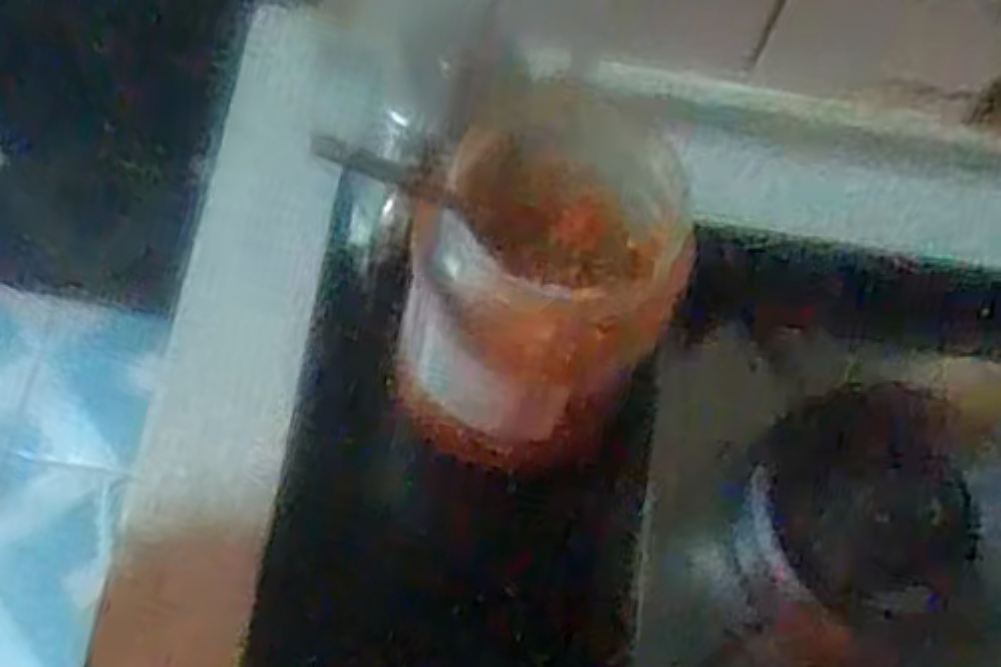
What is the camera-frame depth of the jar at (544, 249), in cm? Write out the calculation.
Opposite edges: (539, 78), (539, 467)
Real size across the view ≈ 15.2 cm
Size in pixels = 467 - 78 = 389 px
Focal length ≈ 1240 px
Distance = focal length · real size / size in pixels = 1240 · 15.2 / 389 = 48.5 cm
